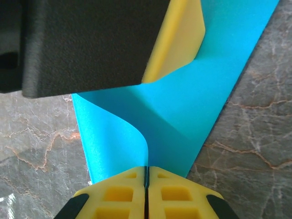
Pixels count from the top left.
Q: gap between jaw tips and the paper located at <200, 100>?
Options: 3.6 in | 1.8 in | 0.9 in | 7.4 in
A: 1.8 in
